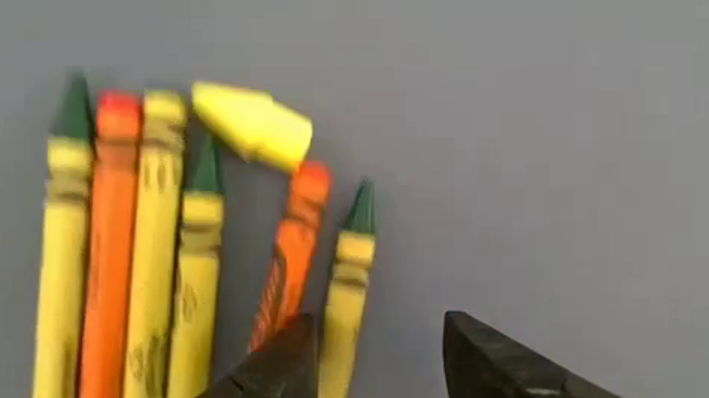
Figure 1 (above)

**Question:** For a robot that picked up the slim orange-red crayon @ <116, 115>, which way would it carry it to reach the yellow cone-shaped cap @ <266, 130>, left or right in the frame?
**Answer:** Right

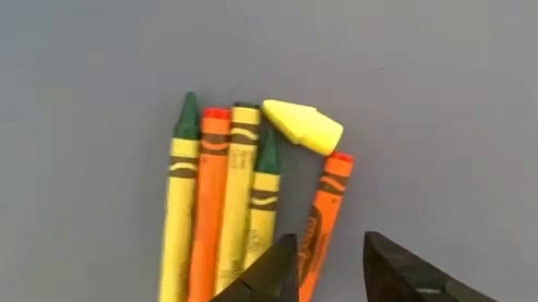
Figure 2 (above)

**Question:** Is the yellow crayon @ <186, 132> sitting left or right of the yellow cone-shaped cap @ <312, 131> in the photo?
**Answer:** Left

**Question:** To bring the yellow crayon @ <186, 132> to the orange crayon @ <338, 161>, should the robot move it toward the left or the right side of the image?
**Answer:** Right

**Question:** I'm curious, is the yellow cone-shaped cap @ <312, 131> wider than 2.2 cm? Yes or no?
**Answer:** No

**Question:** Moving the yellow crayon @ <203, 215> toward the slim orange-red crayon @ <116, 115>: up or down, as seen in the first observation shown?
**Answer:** Up

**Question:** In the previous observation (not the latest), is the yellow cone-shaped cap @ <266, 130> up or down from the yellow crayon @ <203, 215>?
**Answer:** Up

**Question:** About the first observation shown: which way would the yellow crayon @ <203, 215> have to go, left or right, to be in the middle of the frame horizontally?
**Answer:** Right

